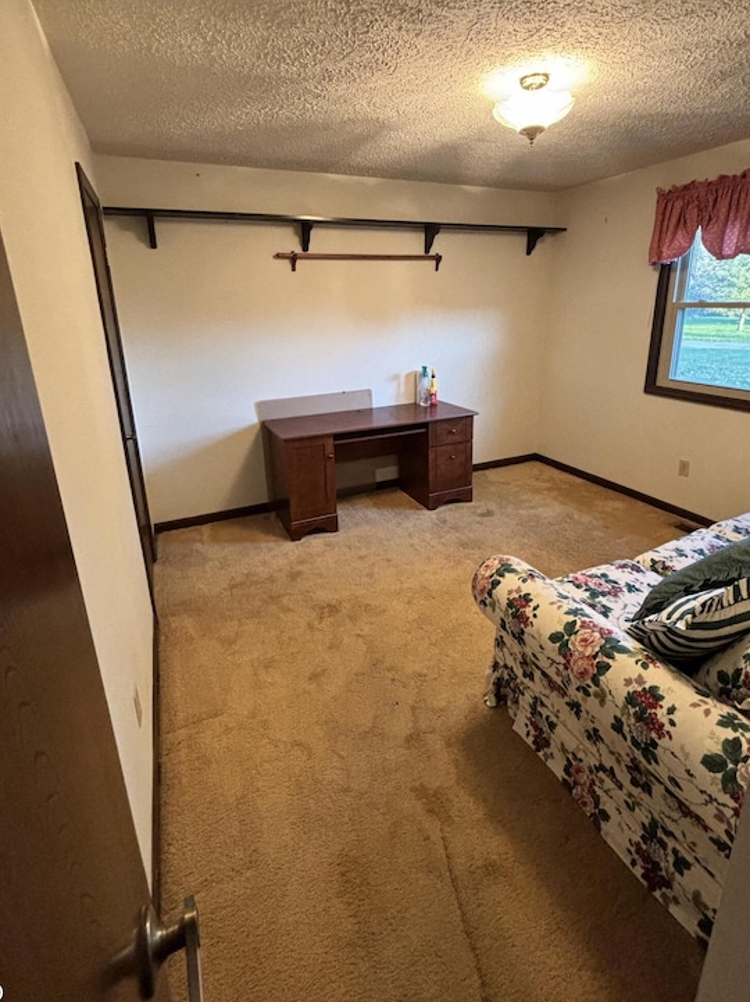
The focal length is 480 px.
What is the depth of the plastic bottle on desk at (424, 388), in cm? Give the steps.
Edge pixels: (423, 365), (423, 406)
Physical size ≈ 33.0 cm
Size in the image = 406 − 365 = 41 px
Depth = focal length × physical size ÷ size in the image = 480 × 33.0 ÷ 41 = 386.3 cm
